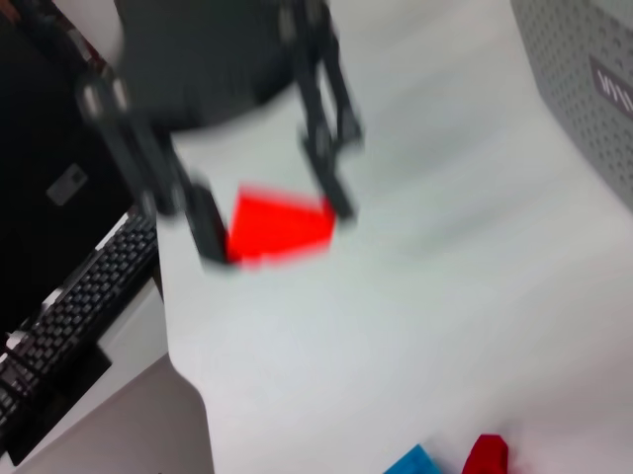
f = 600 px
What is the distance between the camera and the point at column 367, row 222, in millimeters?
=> 423
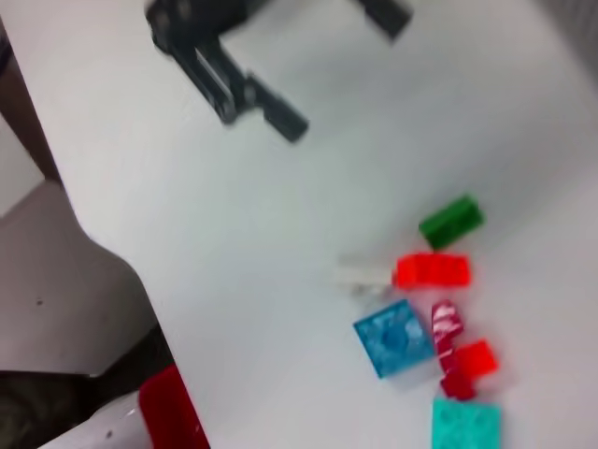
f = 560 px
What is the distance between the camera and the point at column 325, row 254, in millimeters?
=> 324
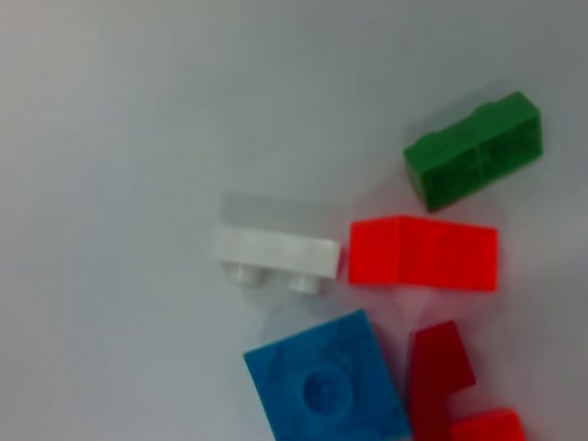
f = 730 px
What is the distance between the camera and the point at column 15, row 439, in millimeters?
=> 190
